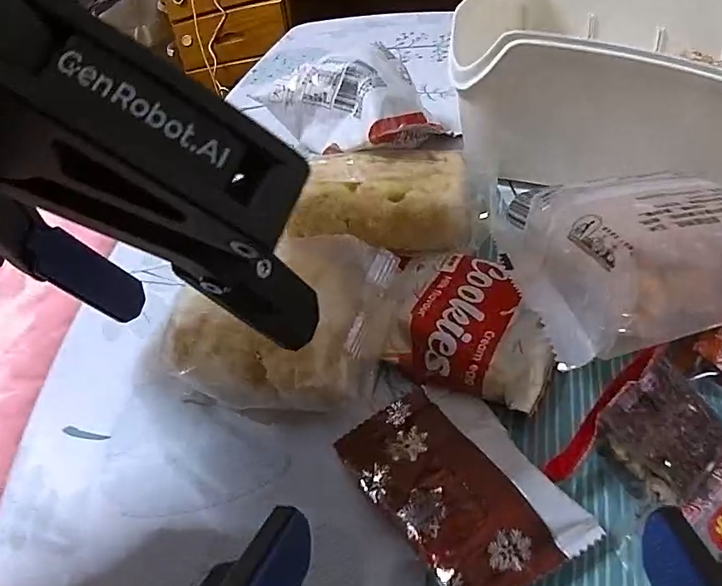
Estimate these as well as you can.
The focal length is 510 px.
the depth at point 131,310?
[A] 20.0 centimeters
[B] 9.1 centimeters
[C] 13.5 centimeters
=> A
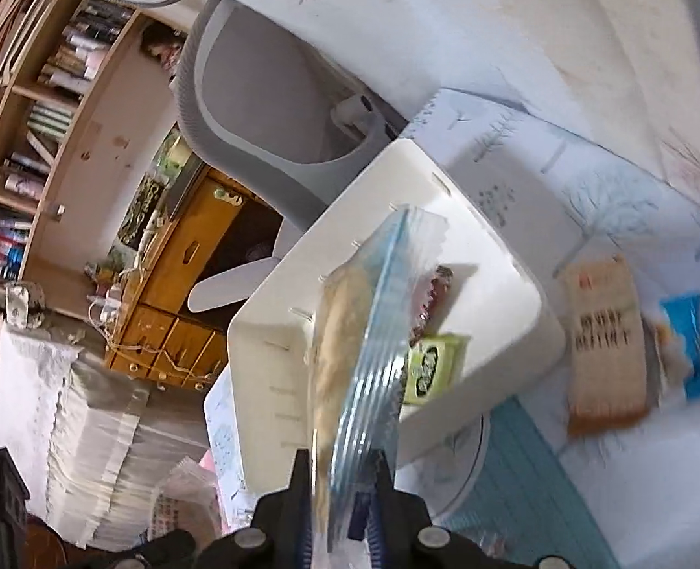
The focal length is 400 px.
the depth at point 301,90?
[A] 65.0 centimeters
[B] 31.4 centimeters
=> A
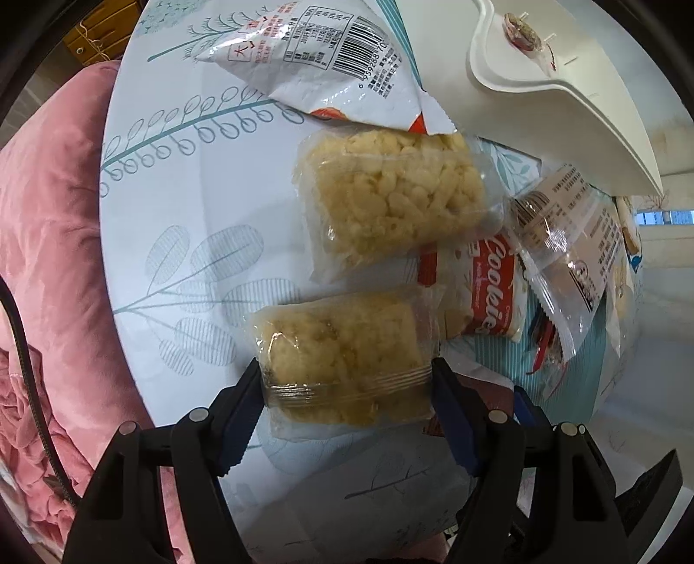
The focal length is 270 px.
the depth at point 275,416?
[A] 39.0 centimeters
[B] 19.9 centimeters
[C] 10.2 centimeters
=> C
